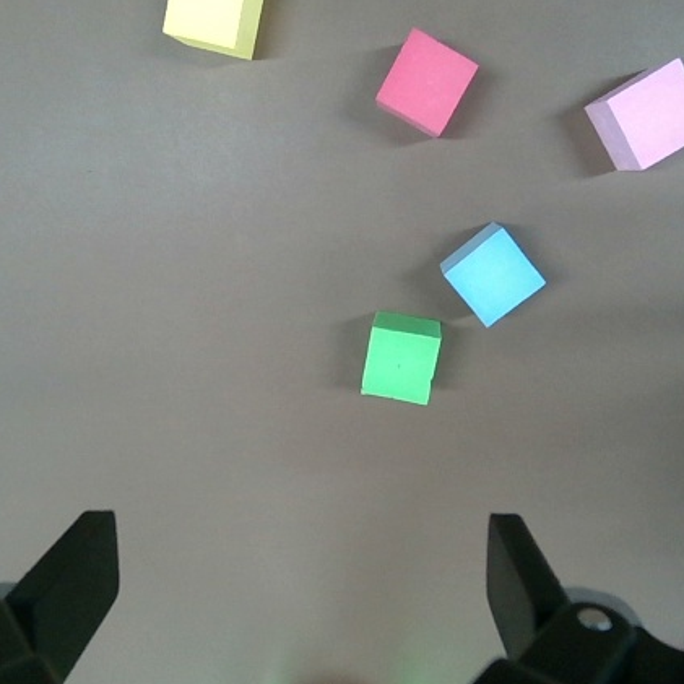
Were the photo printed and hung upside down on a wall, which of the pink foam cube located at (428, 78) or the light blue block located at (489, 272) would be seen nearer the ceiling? the light blue block
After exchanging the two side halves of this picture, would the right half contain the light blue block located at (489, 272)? no
